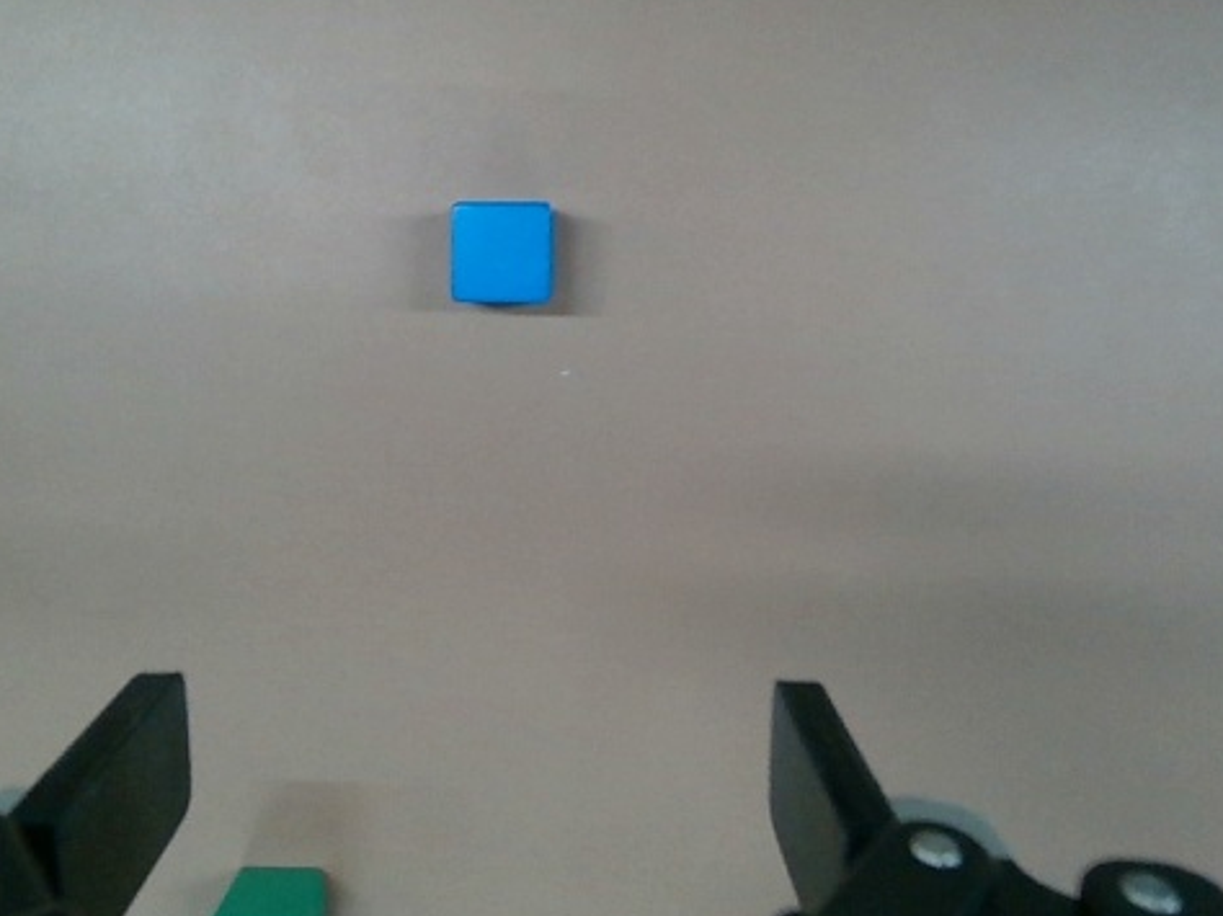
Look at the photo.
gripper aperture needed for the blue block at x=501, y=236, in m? 0.050 m
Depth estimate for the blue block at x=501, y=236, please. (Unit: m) 0.493 m
